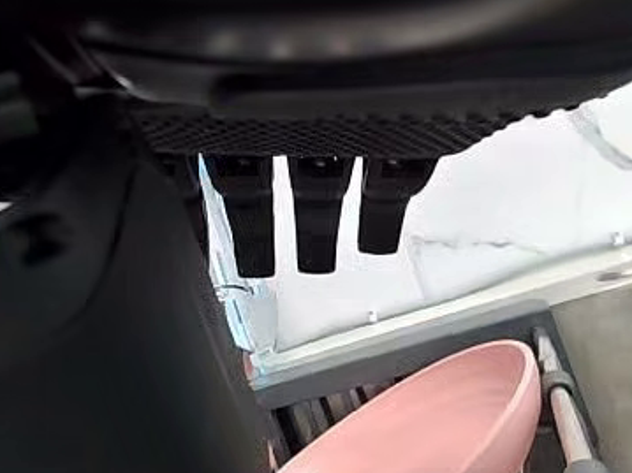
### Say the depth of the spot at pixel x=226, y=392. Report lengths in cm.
6.8 cm

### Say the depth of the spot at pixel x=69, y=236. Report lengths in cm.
4.8 cm

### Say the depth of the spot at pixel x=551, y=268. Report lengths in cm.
42.4 cm

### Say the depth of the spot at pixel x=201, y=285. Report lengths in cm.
6.5 cm

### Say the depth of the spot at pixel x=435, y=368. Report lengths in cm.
31.4 cm

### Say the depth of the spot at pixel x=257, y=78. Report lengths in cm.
5.6 cm

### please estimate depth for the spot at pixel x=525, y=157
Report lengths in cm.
43.1 cm

